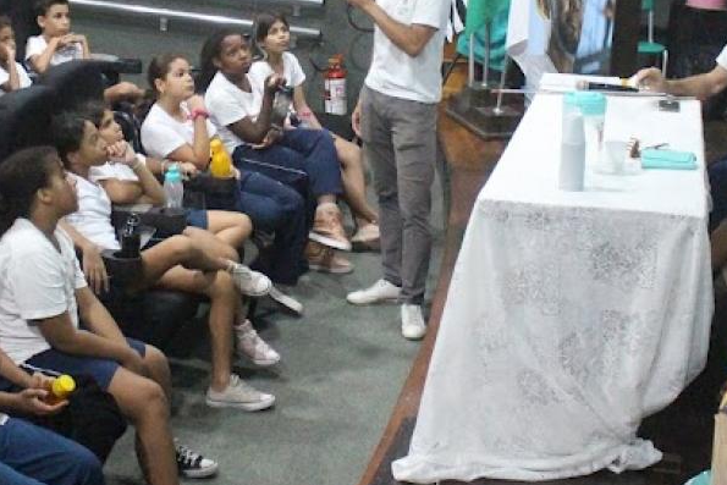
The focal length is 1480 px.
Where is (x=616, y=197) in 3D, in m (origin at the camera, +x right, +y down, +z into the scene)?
(0.55, -0.10, 3.27)

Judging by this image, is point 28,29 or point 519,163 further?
point 28,29

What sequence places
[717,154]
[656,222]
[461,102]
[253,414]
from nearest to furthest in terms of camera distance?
[656,222] → [253,414] → [717,154] → [461,102]

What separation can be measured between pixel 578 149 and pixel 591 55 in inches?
122

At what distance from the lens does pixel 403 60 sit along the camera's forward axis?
15.5ft

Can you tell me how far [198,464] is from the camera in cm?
389

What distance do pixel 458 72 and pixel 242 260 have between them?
2.72 m

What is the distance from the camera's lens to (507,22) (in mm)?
6663

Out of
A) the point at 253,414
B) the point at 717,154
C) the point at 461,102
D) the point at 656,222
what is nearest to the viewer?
the point at 656,222

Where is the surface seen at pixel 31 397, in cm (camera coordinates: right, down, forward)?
(-74, 35, 331)

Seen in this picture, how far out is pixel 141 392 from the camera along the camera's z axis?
349cm

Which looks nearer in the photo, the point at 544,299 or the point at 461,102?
the point at 544,299

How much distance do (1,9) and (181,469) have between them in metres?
2.66

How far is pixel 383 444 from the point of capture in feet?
11.5

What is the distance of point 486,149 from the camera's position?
19.7 ft

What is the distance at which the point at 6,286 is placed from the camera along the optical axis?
346 centimetres

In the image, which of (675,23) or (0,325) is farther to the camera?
(675,23)

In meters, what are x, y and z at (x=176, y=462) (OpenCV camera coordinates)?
(-0.46, 0.53, 3.65)

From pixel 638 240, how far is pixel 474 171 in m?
2.50

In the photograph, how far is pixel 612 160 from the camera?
3.51 m

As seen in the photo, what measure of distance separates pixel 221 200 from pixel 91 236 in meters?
0.79

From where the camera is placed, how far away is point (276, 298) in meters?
5.12

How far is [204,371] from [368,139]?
100 centimetres
